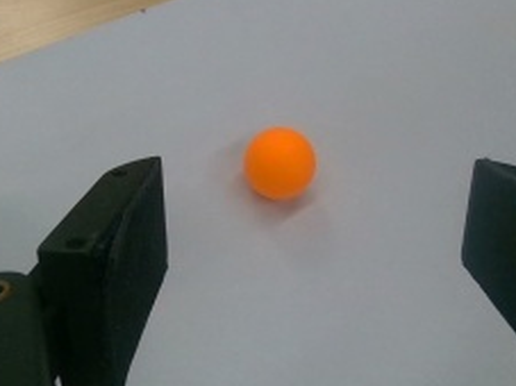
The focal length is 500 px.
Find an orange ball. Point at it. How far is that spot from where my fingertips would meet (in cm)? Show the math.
Where the fingertips would meet: at (310, 195), depth: about 11.2 cm
Orange ball: at (280, 157), depth: about 26.5 cm
Ahead = object depth - fingertip depth = 26.5 - 11.2 = 15.3 cm
Right of the fingertips: about -0.2 cm
Down from the fingertips: about -1.7 cm
Distance = sqrt(ahead^2 + right^2 + down^2) = sqrt(15.3^2 + (-0.2)^2 + (-1.7)^2) = 15.4 cm
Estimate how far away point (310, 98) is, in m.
0.340
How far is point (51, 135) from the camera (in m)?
0.288
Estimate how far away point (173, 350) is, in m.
0.232
